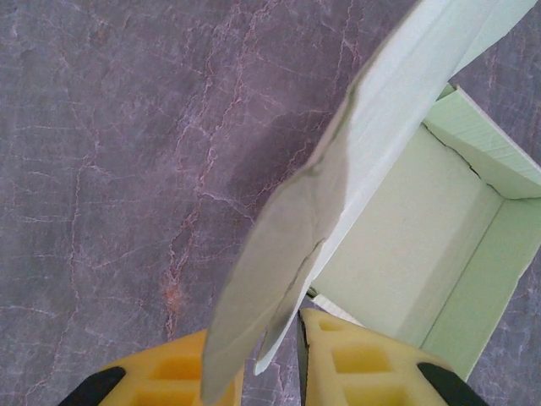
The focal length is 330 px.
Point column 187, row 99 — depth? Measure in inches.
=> Point column 187, row 99 appears at a camera distance of 7.7 inches.
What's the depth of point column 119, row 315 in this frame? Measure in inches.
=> In this image, the depth of point column 119, row 315 is roughly 7.1 inches.
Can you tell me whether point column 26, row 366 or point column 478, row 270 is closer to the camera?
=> Comparing point column 26, row 366 with point column 478, row 270, the nearer to the camera is point column 26, row 366.
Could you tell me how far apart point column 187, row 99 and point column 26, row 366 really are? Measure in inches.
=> Measured point to point, point column 187, row 99 and point column 26, row 366 are 6.5 inches apart.
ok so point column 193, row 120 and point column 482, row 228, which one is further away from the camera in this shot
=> Between point column 193, row 120 and point column 482, row 228, the greater distance from the camera belongs to point column 482, row 228.
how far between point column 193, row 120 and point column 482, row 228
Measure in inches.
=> Point column 482, row 228 lies at a distance from point column 193, row 120 of about 8.5 inches.
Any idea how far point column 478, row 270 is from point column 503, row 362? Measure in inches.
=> Measured in 3D, the distance from point column 478, row 270 to point column 503, row 362 is 3.0 inches.
